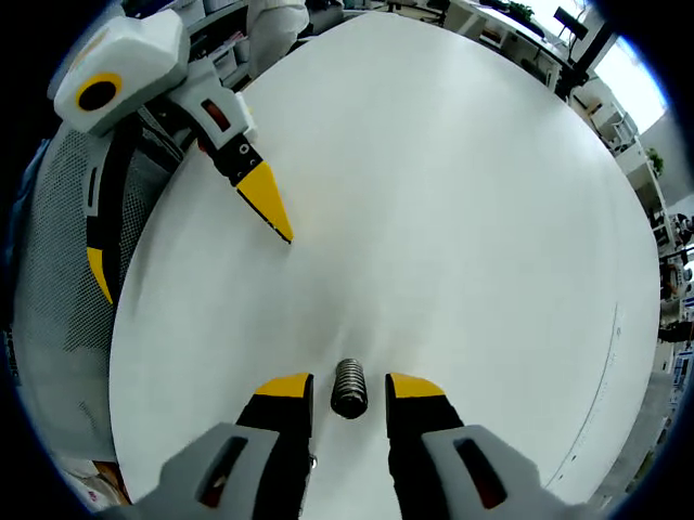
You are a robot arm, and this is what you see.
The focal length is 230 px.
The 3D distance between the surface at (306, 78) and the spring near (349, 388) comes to 29 cm.
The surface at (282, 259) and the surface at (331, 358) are 7 cm apart.
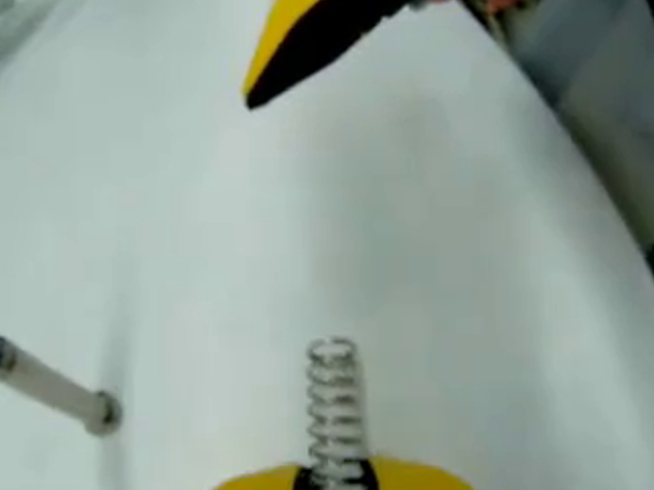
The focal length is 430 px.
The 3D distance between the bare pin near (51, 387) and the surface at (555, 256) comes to 18 cm.
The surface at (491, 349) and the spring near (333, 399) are 6 cm apart.
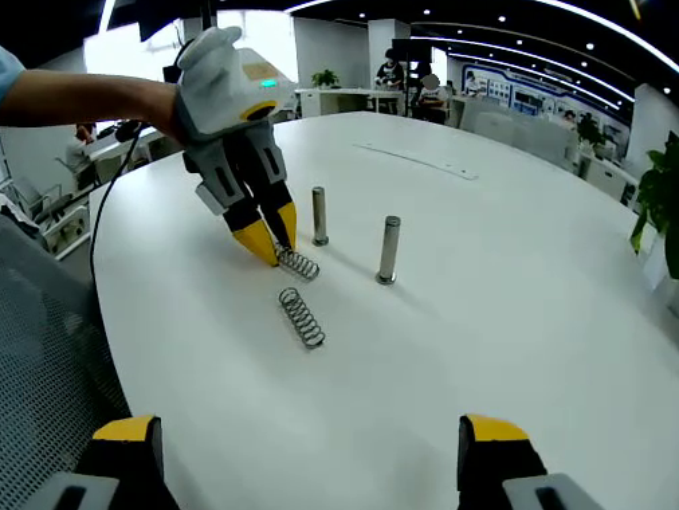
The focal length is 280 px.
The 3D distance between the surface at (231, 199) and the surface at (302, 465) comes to 20 cm.
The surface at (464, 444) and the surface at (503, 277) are 21 cm apart.
